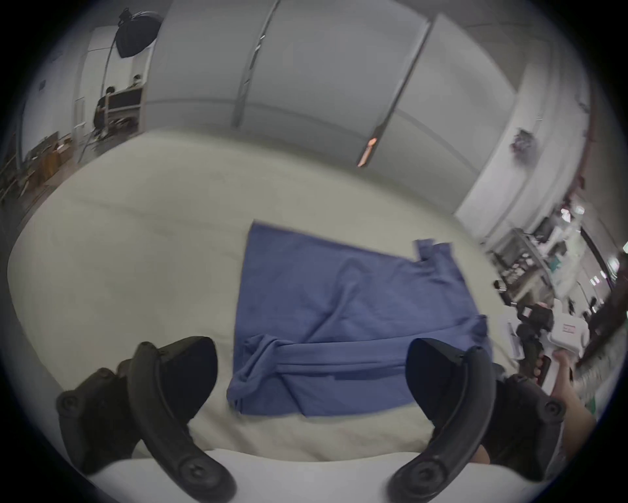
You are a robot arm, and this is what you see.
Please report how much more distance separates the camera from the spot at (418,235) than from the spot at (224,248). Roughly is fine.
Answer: The camera's distance to the spot at (418,235) is greater than its distance to the spot at (224,248) by 301 mm.
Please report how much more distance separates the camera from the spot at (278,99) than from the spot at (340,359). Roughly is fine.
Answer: The camera's distance to the spot at (278,99) is greater than its distance to the spot at (340,359) by 754 mm.
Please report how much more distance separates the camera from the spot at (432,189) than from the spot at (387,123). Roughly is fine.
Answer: The camera's distance to the spot at (432,189) is greater than its distance to the spot at (387,123) by 367 mm.
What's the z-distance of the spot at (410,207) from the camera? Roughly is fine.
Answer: The z-distance from the camera to the spot at (410,207) is 769 mm.
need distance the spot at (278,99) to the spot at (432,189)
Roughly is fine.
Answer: A string stretched from the spot at (278,99) to the spot at (432,189) would measure 1502 mm.
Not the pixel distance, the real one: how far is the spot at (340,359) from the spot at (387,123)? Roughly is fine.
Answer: Measured point to point, the spot at (340,359) and the spot at (387,123) are 1468 mm apart.
